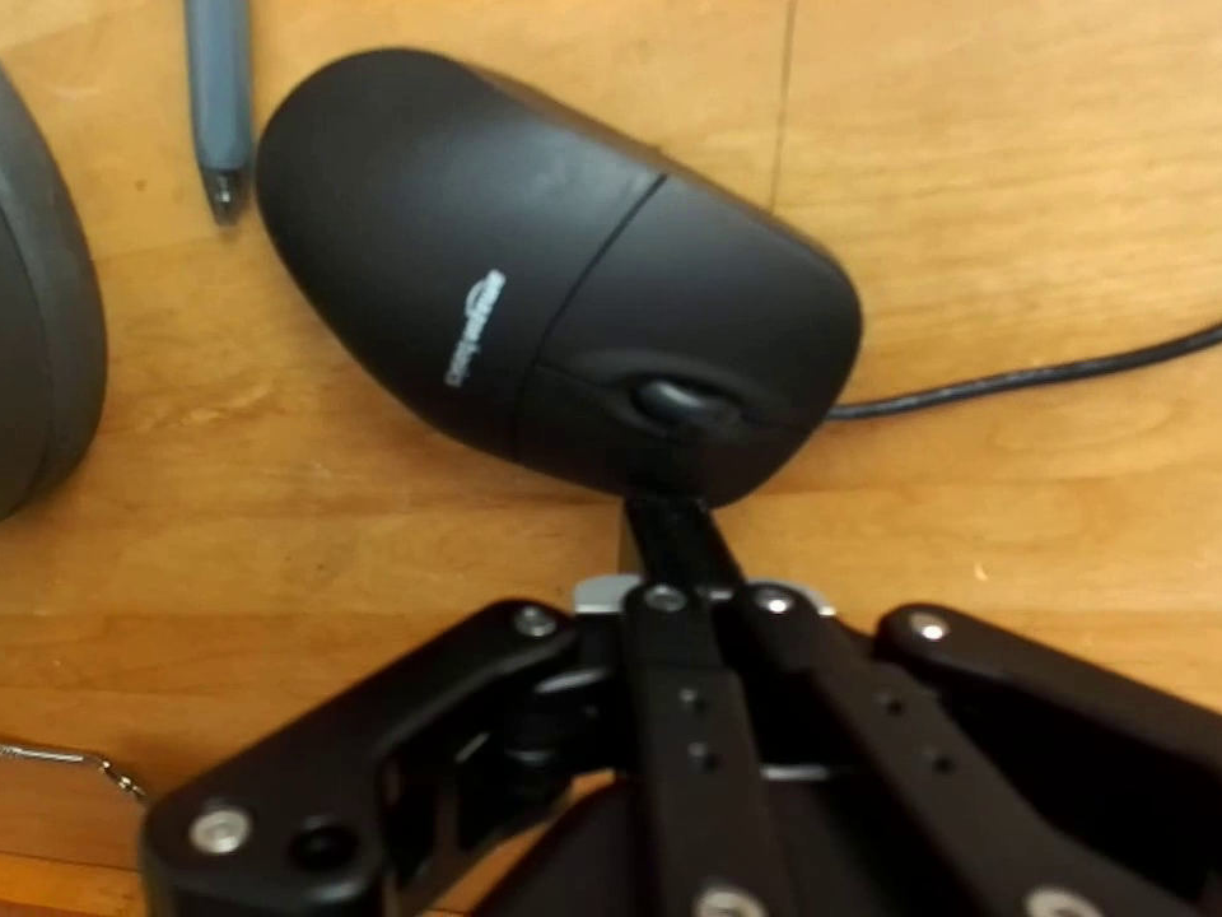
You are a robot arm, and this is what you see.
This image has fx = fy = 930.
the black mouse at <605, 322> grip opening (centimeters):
5.7
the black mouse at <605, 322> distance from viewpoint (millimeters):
140
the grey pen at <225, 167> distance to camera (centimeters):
17.0
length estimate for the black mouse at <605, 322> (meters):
0.101
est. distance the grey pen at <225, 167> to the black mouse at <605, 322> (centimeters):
7.9
